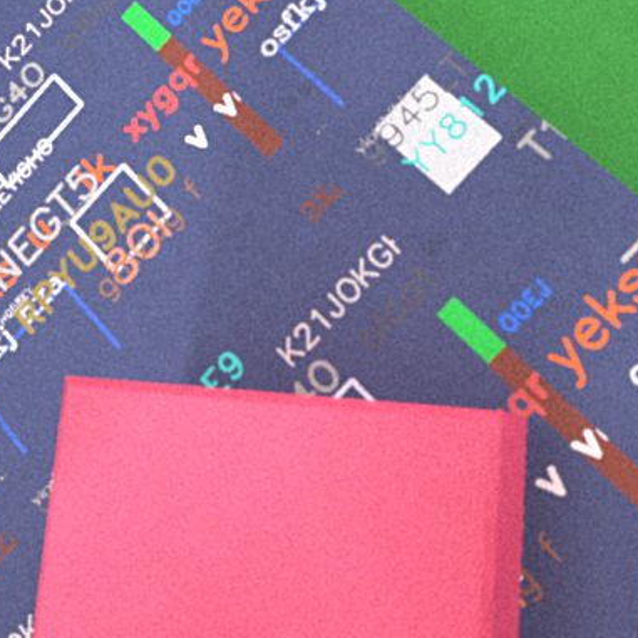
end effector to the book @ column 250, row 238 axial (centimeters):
7
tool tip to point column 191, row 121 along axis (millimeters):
80
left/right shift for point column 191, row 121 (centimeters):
2 left
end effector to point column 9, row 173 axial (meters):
0.09
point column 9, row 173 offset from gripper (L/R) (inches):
2 left
